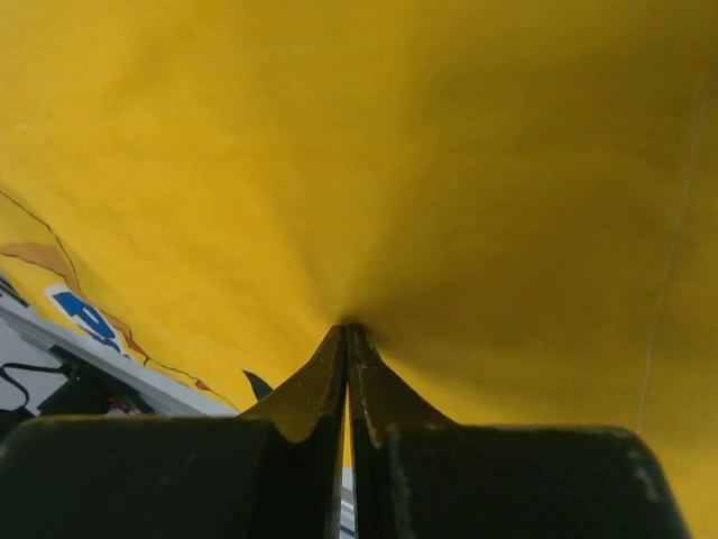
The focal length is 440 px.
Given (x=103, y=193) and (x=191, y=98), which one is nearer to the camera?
(x=191, y=98)

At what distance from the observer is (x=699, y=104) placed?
0.062 meters

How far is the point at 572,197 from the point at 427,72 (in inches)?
1.36

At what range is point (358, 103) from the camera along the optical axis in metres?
0.090

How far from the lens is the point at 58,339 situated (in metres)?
0.482

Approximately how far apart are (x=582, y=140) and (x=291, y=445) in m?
0.066

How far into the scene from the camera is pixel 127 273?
0.738 feet

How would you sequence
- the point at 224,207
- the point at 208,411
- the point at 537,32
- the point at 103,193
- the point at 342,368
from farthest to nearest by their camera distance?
the point at 208,411
the point at 103,193
the point at 224,207
the point at 342,368
the point at 537,32

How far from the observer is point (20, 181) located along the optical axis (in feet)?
0.716

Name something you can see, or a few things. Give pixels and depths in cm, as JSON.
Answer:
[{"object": "cloth", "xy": [426, 146], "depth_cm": 8.8}]

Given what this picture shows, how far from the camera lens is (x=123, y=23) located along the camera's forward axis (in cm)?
10.9

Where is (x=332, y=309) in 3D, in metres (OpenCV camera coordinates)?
(-0.009, 0.012, 0.146)

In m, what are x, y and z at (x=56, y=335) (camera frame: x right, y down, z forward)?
(-0.326, 0.067, 0.469)

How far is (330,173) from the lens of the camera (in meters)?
0.107

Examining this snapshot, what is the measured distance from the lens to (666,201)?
0.072 meters

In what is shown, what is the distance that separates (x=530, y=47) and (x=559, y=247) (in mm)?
39

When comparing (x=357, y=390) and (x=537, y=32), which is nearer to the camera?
(x=537, y=32)

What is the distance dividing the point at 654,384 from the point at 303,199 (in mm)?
95
